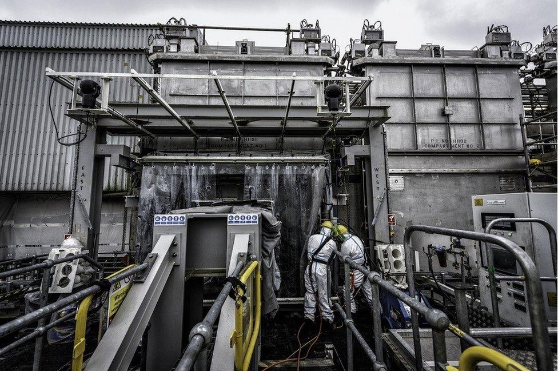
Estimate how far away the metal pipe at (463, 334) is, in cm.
181.4
